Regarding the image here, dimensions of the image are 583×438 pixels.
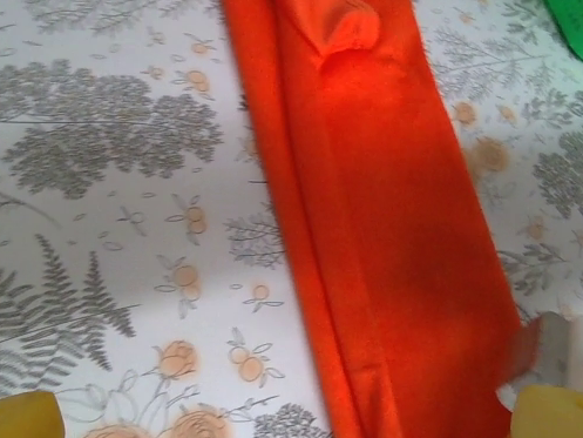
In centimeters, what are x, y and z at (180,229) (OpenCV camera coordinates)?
(-6.3, 0.6, 25.5)

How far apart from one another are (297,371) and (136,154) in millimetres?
153

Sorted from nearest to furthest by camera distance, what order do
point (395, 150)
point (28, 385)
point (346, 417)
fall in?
1. point (28, 385)
2. point (346, 417)
3. point (395, 150)

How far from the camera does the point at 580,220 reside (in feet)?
1.200

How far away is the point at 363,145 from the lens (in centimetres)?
30.6

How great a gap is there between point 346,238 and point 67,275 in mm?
155

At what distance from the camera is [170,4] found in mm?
315

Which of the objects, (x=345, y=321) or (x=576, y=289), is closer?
(x=345, y=321)

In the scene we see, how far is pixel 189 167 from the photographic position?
27.2 cm

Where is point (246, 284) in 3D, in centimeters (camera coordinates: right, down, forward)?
(-2.5, 3.7, 25.5)

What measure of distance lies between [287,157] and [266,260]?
67 millimetres

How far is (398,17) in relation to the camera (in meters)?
0.360

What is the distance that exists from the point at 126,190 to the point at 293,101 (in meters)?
0.120

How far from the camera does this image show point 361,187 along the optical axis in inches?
11.66

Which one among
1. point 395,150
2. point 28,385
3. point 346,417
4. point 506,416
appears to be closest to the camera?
point 28,385

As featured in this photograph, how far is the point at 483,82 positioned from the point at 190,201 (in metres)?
0.275

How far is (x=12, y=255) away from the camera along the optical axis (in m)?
0.221

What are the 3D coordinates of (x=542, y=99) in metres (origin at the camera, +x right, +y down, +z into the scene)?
(0.220, -0.105, 0.409)

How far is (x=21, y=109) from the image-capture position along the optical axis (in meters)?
0.252

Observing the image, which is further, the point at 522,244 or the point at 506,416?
the point at 522,244

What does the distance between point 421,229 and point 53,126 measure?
0.756 ft

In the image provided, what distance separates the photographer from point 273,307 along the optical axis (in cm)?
25.5
